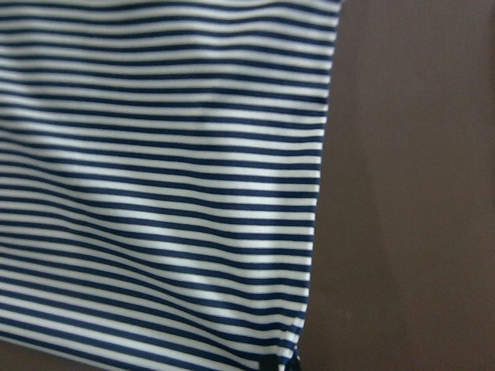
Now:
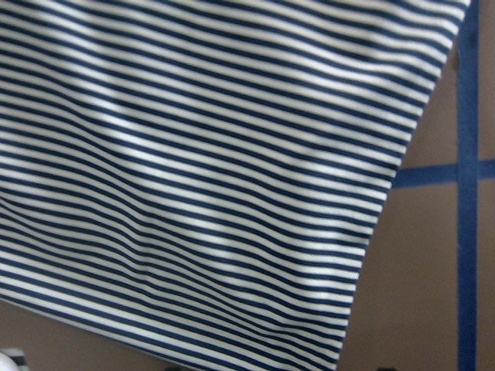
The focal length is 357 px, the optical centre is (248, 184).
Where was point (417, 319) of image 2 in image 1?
out of view
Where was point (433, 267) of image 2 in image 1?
out of view
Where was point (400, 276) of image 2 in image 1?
out of view
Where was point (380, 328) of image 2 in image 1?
out of view
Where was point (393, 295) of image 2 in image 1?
out of view
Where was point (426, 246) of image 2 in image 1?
out of view
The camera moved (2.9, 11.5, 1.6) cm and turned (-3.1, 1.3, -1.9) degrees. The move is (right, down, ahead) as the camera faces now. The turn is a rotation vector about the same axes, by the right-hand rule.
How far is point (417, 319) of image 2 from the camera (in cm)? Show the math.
Same point in image 1: out of view, so can't triangulate
Estimated depth ≈ 19.7 cm
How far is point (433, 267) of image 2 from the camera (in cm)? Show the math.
Same point in image 1: out of view, so can't triangulate
Estimated depth ≈ 19.1 cm
